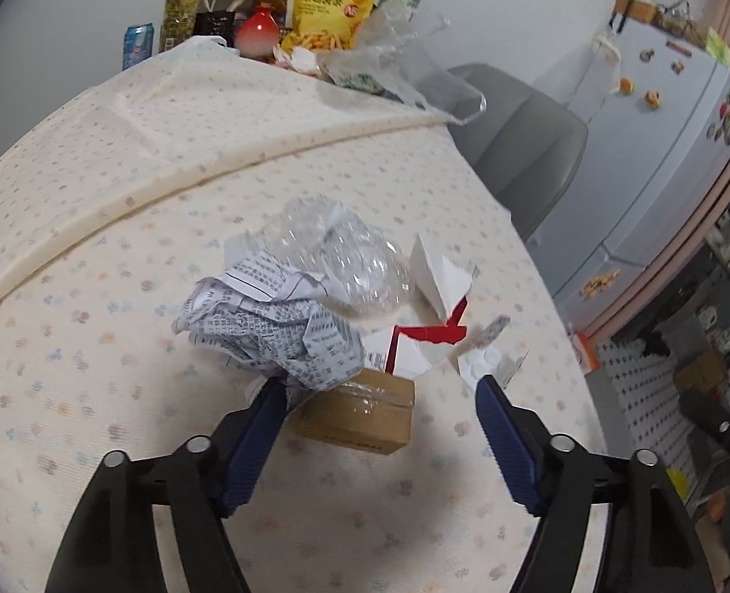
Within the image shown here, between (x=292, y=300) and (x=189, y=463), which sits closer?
(x=189, y=463)

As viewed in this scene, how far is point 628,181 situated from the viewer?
0.71 meters

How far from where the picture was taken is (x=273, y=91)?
15.43 inches

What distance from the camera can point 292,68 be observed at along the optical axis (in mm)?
523

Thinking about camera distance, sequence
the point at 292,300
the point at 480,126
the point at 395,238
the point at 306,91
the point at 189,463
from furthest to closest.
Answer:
the point at 480,126
the point at 306,91
the point at 395,238
the point at 292,300
the point at 189,463

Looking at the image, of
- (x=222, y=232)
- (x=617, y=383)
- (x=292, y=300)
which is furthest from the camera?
(x=617, y=383)

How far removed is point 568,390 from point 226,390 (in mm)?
228

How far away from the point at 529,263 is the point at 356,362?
25.4 cm

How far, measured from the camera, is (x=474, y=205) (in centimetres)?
32.6

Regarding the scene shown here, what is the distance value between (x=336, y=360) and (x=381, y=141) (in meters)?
0.34

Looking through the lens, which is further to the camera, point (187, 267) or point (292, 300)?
point (187, 267)

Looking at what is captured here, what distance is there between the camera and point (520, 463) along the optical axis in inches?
2.73

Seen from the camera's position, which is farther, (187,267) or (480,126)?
(480,126)

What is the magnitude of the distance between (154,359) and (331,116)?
369mm

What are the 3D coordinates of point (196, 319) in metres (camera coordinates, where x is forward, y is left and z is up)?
(0.099, 0.058, -0.008)

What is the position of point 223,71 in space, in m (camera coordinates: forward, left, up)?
(0.344, 0.209, 0.325)

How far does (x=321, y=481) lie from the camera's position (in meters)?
0.12

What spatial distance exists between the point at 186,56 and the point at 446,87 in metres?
0.42

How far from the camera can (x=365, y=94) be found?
1.541ft

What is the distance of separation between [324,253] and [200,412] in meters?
0.10

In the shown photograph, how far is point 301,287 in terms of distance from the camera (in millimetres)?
109

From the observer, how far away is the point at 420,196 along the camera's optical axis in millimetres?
302

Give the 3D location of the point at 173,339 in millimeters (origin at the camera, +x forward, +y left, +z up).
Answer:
(143, 100, -22)
